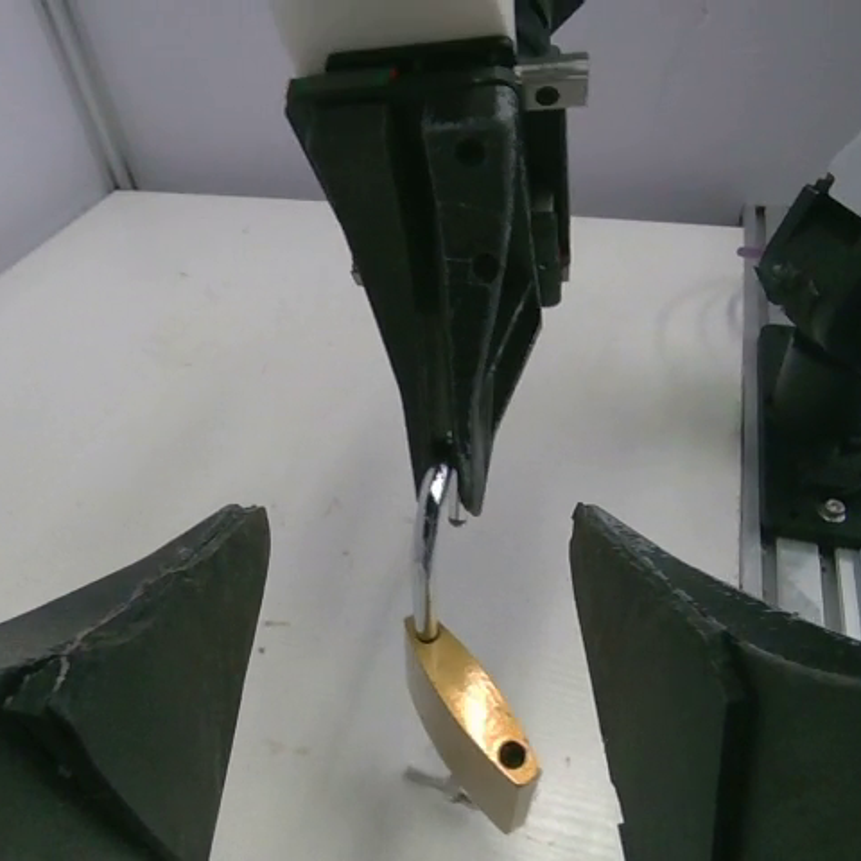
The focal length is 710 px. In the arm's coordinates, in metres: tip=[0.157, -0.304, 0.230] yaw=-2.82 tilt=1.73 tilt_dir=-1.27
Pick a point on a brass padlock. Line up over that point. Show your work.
Brass padlock: at (470, 720)
Spot straight below the gripper: (449, 751)
Error right in the image ≈ 0.007 m
Error up in the image ≈ 0.005 m
Image right, in the arm's axes = (cos(yaw), sin(yaw)) = (cos(-2.82), sin(-2.82)) = (-0.949, -0.316)
Image up, in the arm's axes = (-sin(yaw), cos(yaw)) = (0.316, -0.949)
Move = error right × image right + error up × image up = 0.007 × (-0.949, -0.316) + 0.005 × (0.316, -0.949) = (-0.005, -0.007) m
Goal = tip + move = (0.157, -0.304) + (-0.005, -0.007) = (0.152, -0.311) m
Length of the move = √((-0.005)² + (-0.007)²) = 0.009 m
Lined up to begin with (within 0.02 m)? 0.009 < 0.02, so yes
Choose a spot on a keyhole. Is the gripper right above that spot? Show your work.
Keyhole: at (506, 756)
Spot straight below the gripper: (449, 751)
Error right in the image ≈ 0.017 m
Error up in the image ≈ -0.003 m
Image right, in the arm's axes = (cos(yaw), sin(yaw)) = (cos(-2.82), sin(-2.82)) = (-0.949, -0.316)
Image up, in the arm's axes = (-sin(yaw), cos(yaw)) = (0.316, -0.949)
Move = error right × image right + error up × image up = 0.017 × (-0.949, -0.316) + (-0.003) × (0.316, -0.949) = (-0.017, -0.003) m
Goal = tip + move = (0.157, -0.304) + (-0.017, -0.003) = (0.140, -0.307) m
Length of the move = √((-0.017)² + (-0.003)²) = 0.017 m
Lined up (within 0.02 m)? 0.017 < 0.02, so yes
